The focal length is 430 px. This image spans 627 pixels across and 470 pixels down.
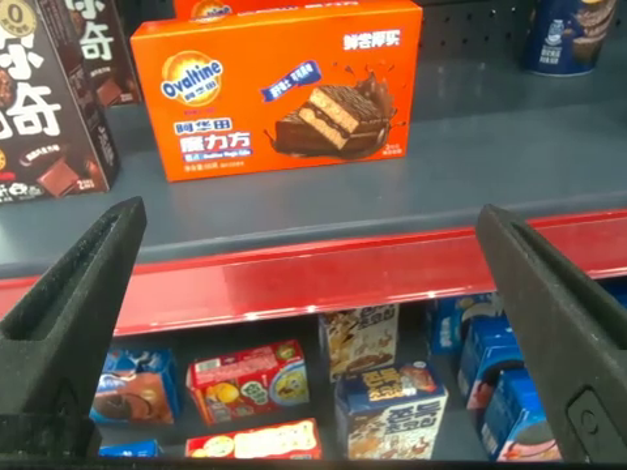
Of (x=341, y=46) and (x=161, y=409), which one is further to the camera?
(x=161, y=409)

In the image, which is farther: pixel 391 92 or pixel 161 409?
pixel 161 409

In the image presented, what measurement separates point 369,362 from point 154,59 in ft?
1.734

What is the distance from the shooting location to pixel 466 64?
0.484 m

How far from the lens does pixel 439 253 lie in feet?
0.856

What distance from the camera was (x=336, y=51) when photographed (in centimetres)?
26.7

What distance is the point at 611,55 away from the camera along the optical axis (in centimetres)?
49.6

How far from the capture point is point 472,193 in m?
0.284

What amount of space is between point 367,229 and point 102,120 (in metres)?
0.202

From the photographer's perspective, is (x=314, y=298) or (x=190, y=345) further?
(x=190, y=345)

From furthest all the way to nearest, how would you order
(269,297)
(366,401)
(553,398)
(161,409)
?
(161,409) > (366,401) > (269,297) > (553,398)

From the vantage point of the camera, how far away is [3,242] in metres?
0.261

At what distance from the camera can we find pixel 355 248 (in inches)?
9.93

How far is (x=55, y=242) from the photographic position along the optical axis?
10.17 inches

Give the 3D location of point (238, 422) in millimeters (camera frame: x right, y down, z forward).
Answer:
(-106, 266, 598)

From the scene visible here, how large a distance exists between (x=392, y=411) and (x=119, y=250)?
0.421m

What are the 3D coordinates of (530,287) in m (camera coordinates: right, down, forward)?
(0.050, 0.012, 0.103)

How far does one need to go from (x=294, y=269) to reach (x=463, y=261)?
0.332 ft

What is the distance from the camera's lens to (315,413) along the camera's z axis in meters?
0.606

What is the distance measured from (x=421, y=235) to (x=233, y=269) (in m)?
0.110

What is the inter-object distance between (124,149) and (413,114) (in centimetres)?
25.1

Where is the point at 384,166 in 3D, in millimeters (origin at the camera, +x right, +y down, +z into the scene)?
(51, -49, 314)

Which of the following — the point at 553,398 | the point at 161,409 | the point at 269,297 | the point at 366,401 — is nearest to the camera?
the point at 553,398
